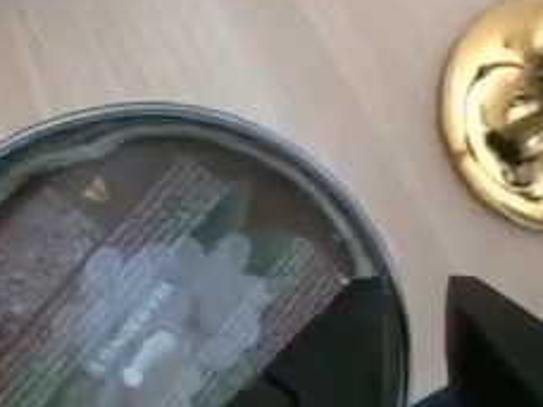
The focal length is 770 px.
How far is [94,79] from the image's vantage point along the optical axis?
0.642 feet

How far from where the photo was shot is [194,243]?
109mm

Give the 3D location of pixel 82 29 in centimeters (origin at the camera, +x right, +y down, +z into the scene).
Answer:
(-4.7, -4.4, 19.6)

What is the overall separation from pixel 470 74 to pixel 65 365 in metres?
0.132

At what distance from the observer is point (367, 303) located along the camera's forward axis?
3.67 inches

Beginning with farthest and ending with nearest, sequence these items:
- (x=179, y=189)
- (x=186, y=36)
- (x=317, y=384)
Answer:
1. (x=186, y=36)
2. (x=179, y=189)
3. (x=317, y=384)

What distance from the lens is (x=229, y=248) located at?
10.9 centimetres

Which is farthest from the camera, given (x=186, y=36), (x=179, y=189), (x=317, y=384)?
(x=186, y=36)

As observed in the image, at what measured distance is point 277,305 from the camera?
4.24 inches

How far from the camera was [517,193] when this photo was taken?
0.195 metres

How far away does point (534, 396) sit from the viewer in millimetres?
68

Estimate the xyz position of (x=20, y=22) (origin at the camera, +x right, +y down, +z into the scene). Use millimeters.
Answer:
(-62, -45, 196)

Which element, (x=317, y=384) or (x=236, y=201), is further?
(x=236, y=201)

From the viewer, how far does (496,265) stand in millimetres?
199

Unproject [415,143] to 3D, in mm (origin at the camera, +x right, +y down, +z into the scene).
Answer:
(38, -16, 200)

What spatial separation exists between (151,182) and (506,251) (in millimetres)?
121

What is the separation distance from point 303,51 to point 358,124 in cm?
2.4

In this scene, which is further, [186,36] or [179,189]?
[186,36]

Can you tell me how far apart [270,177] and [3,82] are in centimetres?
11.0

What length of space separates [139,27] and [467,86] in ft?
0.282

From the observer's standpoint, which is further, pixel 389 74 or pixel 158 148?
pixel 389 74

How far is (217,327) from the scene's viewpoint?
0.107 metres
